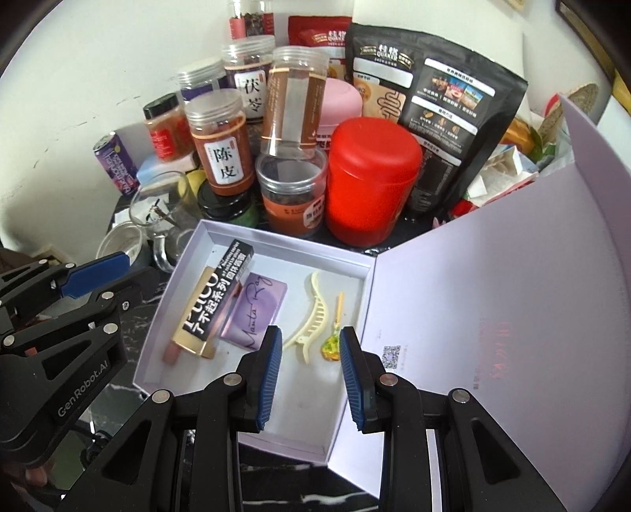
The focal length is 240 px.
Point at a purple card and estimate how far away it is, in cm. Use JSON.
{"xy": [256, 310], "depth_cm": 27.2}
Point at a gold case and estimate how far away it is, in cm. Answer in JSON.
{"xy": [190, 338], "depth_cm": 23.4}
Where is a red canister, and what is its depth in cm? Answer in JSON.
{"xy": [370, 177], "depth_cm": 22.0}
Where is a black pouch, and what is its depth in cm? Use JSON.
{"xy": [434, 98], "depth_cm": 20.2}
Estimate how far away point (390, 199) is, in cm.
24.3
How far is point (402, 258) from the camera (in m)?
0.220
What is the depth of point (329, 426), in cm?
22.8
